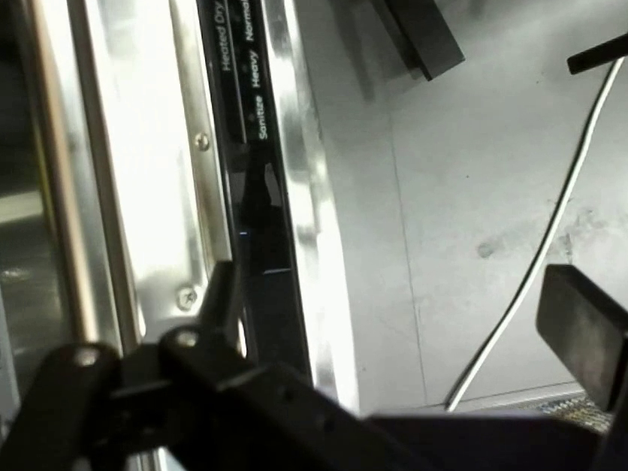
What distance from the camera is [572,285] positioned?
14.7 cm

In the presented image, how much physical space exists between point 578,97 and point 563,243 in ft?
0.861

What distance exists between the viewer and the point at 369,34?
3.071ft

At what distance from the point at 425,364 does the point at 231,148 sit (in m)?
0.866

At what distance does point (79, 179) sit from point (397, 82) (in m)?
0.822

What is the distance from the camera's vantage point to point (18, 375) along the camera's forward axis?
0.267 m

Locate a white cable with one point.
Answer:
(559,207)

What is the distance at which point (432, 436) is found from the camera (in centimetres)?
9.1

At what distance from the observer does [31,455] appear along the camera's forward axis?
8.1 cm

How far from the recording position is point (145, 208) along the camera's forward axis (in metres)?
0.202

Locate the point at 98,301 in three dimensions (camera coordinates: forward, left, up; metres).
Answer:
(0.204, 0.081, -0.025)

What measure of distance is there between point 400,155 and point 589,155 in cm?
34.6

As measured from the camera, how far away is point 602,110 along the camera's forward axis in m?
1.004

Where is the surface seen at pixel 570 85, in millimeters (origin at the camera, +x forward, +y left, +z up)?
(990, -453, 266)

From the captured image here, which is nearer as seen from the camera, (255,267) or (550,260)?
(255,267)

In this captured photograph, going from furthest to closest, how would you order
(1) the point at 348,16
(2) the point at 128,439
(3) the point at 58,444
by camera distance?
1. (1) the point at 348,16
2. (2) the point at 128,439
3. (3) the point at 58,444

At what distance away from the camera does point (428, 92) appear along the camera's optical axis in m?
0.959
